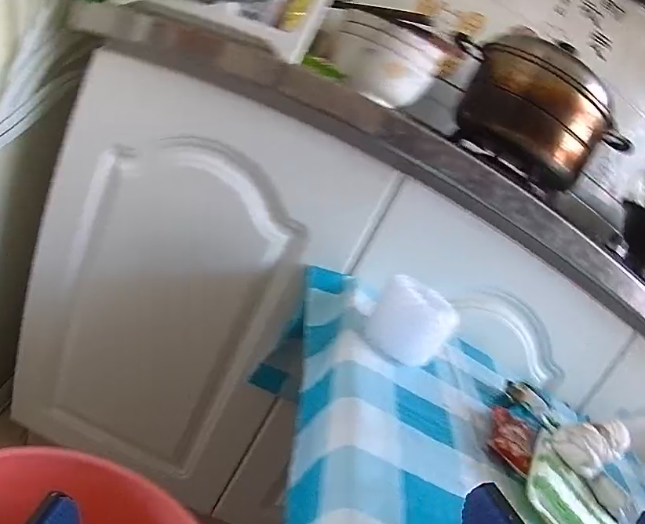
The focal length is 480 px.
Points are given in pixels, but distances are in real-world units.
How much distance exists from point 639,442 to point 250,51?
0.818 m

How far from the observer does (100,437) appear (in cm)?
68.1

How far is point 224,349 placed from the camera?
0.622 metres

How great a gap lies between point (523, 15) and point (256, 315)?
0.923 meters

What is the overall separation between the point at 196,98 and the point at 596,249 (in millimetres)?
512

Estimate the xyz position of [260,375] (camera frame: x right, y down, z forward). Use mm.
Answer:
(-81, 149, 618)

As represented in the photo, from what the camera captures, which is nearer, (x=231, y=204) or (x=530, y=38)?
(x=231, y=204)

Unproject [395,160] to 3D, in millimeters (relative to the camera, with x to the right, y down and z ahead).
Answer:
(84, -118, 539)

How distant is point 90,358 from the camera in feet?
2.085

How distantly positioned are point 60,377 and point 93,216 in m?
0.274

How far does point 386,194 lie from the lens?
21.98 inches

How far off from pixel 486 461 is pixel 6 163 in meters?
0.675

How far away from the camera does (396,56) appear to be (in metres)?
0.514

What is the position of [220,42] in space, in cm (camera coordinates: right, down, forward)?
(-10.5, -24.9, 49.0)

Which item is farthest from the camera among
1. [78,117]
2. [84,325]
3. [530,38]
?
[530,38]

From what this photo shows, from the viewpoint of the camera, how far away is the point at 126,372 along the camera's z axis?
64.0 centimetres

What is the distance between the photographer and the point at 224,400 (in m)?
0.647

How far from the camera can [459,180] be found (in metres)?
0.526

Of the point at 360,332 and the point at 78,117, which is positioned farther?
the point at 78,117

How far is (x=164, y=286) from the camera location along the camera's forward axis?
600mm

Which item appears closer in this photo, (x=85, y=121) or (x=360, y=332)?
(x=360, y=332)

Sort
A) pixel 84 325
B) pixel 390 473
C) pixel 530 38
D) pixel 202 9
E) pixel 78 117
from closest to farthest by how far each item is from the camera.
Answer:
pixel 390 473 < pixel 202 9 < pixel 78 117 < pixel 84 325 < pixel 530 38

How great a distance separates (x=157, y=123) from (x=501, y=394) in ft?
1.672
